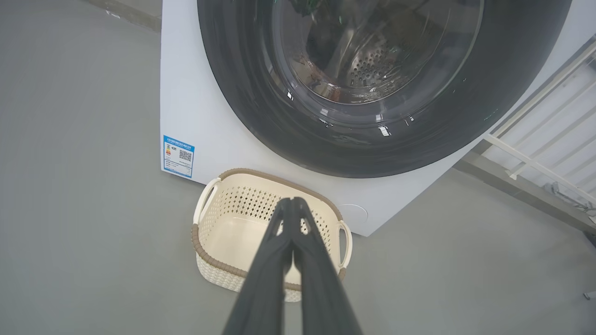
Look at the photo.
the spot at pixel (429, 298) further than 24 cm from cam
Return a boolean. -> True
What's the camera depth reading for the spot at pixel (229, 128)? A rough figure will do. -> It's about 44 cm away.
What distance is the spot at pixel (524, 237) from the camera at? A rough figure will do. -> It's about 99 cm away.
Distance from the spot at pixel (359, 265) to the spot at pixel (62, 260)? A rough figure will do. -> Straight line: 58 cm.
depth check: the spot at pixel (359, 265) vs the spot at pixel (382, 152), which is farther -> The spot at pixel (359, 265).
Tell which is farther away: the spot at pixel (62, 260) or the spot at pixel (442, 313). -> The more distant is the spot at pixel (442, 313).
